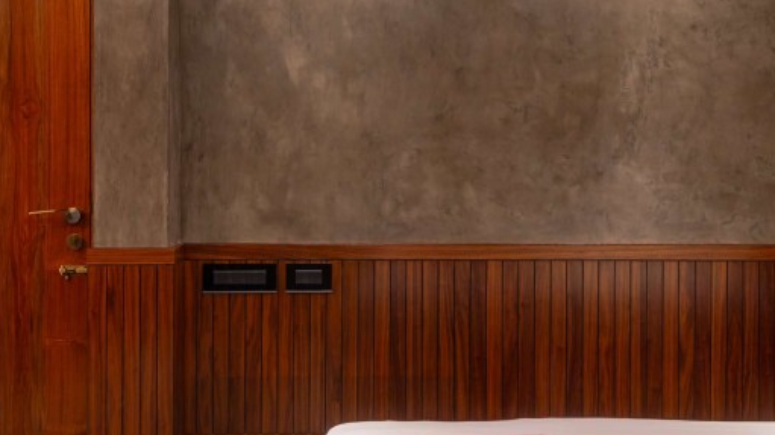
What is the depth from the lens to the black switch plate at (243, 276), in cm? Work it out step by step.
Edge pixels: (201, 278), (277, 278)
Real size across the line of sight ≈ 30.9 cm
Size in pixels = 277 - 201 = 76 px
Focal length ≈ 920 px
Distance = focal length * real size / size in pixels = 920 * 30.9 / 76 = 374.1 cm
